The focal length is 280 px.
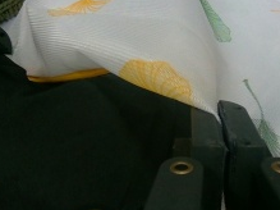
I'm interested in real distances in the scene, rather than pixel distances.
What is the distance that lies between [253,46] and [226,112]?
16.5 cm

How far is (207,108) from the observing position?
4.52 inches

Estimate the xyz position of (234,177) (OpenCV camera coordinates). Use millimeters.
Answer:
(28, 21, 78)

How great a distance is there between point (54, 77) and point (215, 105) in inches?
5.50

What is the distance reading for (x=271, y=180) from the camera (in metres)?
0.06

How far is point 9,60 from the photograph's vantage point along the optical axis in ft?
0.77

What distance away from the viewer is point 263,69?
0.23 metres

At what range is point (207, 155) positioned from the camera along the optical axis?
80mm

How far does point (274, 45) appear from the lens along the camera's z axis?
24.1 centimetres

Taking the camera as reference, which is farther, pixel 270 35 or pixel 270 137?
pixel 270 35

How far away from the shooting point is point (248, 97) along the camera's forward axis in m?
0.21

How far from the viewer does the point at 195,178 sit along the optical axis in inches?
2.69

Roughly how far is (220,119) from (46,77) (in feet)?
0.51

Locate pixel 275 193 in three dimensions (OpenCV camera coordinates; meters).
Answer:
(0.031, 0.021, 0.060)

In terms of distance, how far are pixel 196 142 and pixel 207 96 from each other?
51mm
